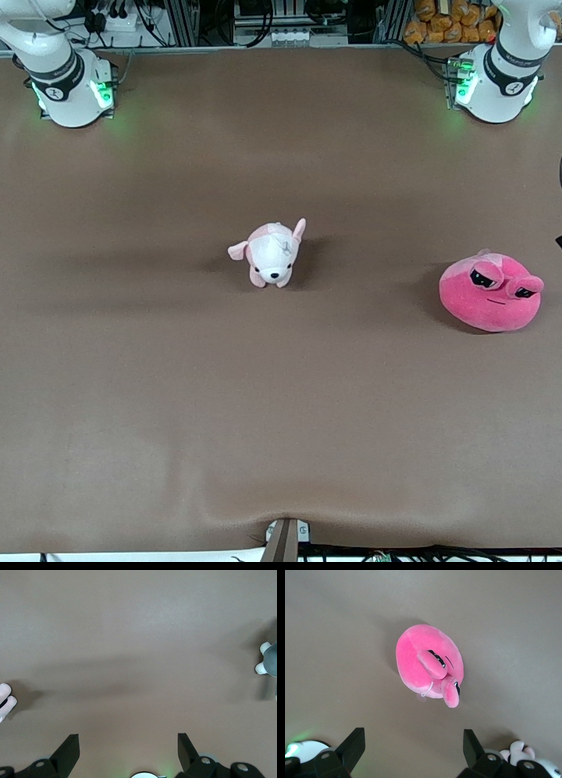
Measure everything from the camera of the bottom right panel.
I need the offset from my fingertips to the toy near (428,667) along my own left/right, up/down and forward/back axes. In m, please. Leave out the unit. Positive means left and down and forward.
(-0.017, -0.065, +0.120)
